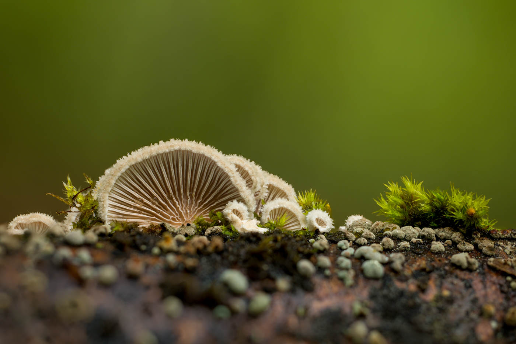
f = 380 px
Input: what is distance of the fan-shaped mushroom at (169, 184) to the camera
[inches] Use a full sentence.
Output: The camera sees the fan-shaped mushroom at (169, 184) at a depth of 2.0 in.
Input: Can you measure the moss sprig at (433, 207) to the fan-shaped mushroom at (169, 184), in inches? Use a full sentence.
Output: The distance separating the moss sprig at (433, 207) and the fan-shaped mushroom at (169, 184) is roughly 1.5 in.
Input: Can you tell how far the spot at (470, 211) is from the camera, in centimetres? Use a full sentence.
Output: Measured from the camera, the spot at (470, 211) is 5.0 cm away.
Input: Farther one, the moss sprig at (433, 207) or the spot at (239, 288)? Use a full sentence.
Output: Of the moss sprig at (433, 207) and the spot at (239, 288), the camera is farther from the moss sprig at (433, 207).
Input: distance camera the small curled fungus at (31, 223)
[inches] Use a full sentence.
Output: The range from the camera to the small curled fungus at (31, 223) is 2.2 in.
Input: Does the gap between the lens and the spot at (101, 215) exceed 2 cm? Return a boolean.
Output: true
